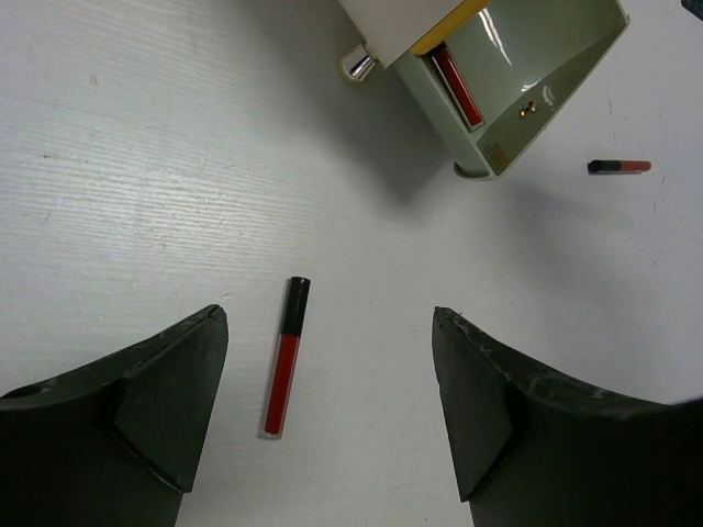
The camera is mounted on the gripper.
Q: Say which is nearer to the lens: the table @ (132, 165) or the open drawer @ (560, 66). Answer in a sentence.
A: When the table @ (132, 165) and the open drawer @ (560, 66) are compared by distance to the camera, the closer is the table.
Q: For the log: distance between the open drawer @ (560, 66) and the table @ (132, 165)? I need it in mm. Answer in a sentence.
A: Going straight from the open drawer @ (560, 66) to the table @ (132, 165) covers 341 millimeters.
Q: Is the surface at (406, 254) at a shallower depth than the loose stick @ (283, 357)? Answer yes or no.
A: No.
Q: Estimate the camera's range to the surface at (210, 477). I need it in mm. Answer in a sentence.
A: The surface at (210, 477) sits 259 millimeters from the camera.
